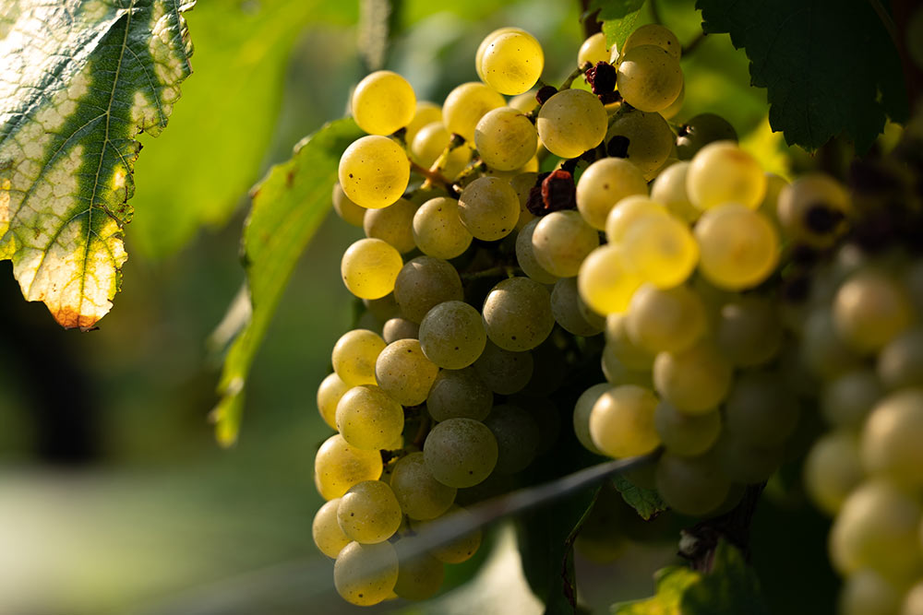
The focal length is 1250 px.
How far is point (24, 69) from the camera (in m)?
0.26
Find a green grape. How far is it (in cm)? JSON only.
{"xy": [736, 246], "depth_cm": 20.1}
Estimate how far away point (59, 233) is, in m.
0.26
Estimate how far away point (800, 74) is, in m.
0.27
